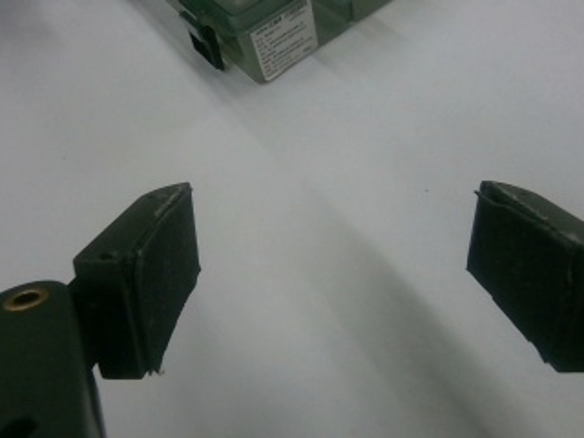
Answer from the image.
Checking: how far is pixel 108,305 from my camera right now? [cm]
7.1

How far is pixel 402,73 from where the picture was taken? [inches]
7.6

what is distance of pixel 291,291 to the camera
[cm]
14.8

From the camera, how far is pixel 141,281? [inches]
2.8

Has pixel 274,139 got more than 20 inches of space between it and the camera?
no

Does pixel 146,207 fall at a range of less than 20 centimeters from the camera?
yes

